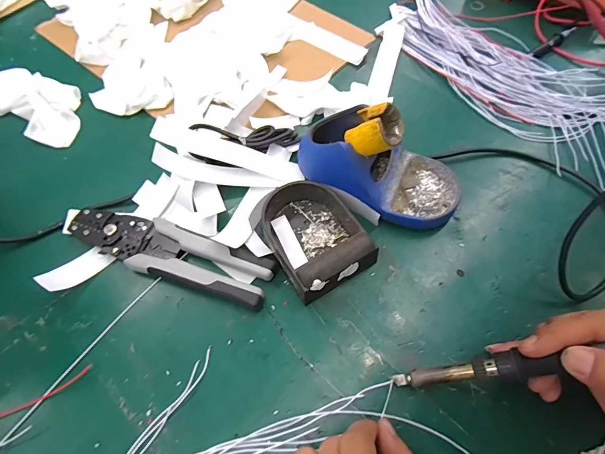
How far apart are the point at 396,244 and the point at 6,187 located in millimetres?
399

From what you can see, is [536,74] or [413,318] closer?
[413,318]

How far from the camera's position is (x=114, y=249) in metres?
0.340

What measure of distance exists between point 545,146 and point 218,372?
15.43 inches

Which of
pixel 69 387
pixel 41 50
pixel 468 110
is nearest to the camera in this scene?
pixel 69 387

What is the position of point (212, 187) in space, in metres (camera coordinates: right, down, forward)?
(-0.088, -0.039, 0.363)

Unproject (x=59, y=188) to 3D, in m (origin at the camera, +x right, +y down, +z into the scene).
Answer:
(-0.251, -0.040, 0.388)

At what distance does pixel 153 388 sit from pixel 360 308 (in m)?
0.177

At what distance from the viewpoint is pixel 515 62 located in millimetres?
424

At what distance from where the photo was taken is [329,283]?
303 millimetres

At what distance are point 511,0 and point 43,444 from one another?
0.711 metres

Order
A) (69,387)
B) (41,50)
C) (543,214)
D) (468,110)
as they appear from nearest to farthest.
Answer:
(69,387) → (543,214) → (468,110) → (41,50)

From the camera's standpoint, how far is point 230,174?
0.370 m

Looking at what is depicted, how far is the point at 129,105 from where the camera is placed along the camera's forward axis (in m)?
0.424

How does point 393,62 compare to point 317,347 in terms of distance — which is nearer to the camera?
point 317,347

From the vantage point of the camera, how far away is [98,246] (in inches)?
13.45

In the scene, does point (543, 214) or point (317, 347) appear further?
point (543, 214)

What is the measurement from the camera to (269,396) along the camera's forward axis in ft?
0.922

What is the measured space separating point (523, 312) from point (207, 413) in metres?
0.271

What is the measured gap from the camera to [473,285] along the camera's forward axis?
314 millimetres

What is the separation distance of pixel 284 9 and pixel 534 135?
350 mm

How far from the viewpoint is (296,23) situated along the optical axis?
476mm

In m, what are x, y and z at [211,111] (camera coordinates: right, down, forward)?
(-0.102, -0.130, 0.416)
